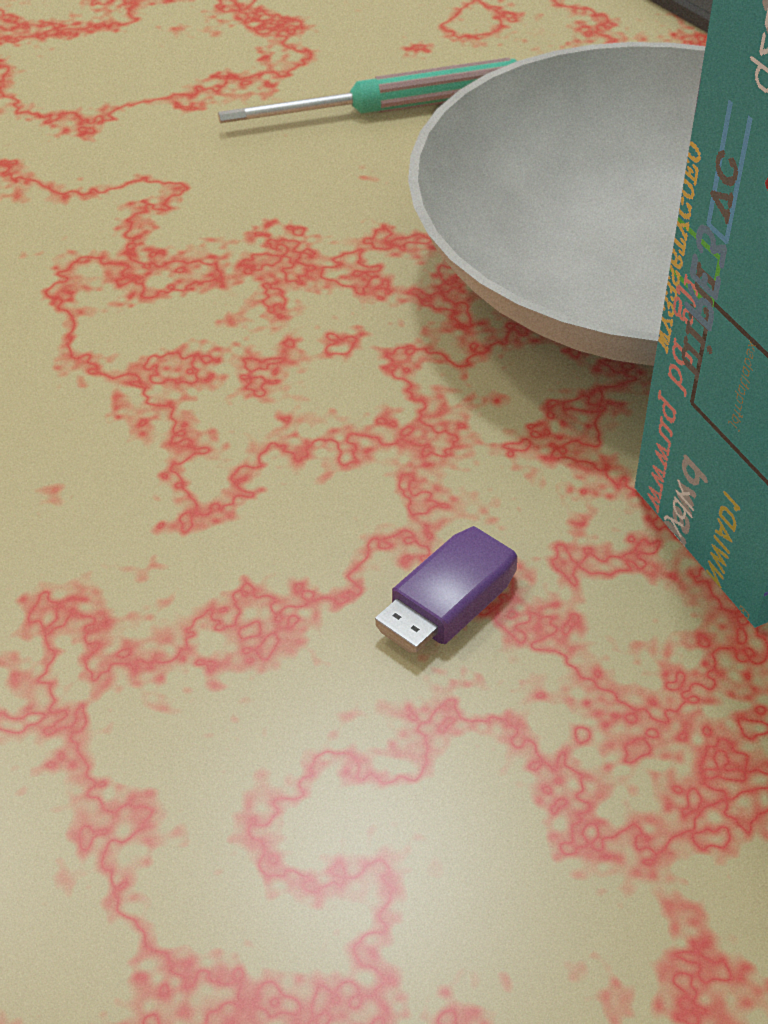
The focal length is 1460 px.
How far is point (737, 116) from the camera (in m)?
0.313
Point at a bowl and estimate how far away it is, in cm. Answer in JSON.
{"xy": [565, 189], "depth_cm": 50.6}
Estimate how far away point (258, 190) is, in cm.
51.9
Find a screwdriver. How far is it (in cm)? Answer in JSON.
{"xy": [384, 92], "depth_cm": 54.4}
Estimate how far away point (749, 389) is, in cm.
34.5
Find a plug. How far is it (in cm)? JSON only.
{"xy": [447, 590], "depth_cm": 37.8}
